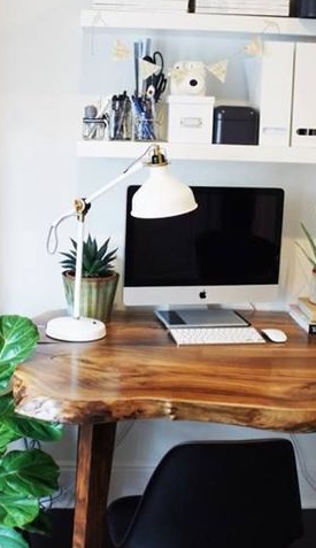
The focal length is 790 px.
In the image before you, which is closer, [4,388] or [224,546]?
[224,546]

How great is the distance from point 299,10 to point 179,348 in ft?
3.50

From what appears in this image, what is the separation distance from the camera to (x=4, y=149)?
2616mm

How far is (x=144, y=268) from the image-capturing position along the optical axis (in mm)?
2431

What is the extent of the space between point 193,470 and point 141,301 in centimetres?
90

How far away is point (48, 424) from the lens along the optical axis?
2.19 meters

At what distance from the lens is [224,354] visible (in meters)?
2.23

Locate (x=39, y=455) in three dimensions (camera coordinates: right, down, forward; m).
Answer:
(-0.33, 0.50, 2.20)

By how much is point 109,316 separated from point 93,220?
14.7 inches

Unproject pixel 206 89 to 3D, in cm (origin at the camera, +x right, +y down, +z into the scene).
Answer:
(16, -61, 260)

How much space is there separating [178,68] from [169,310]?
0.79m

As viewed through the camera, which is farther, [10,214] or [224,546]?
[10,214]

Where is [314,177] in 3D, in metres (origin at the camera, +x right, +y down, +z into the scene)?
(0.54, -0.33, 2.72)

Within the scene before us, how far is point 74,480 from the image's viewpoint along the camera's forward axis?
9.33ft

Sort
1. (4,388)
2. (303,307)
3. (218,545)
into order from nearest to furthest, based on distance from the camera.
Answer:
(218,545) < (4,388) < (303,307)

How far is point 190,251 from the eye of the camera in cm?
246

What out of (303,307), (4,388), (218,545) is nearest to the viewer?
(218,545)

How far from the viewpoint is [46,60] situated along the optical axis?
2.57m

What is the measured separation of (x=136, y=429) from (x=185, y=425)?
7.0 inches

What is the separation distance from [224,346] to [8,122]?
103 centimetres

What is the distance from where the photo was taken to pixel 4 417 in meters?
2.14

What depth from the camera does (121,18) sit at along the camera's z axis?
2.29 m

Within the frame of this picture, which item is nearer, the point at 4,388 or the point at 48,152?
the point at 4,388
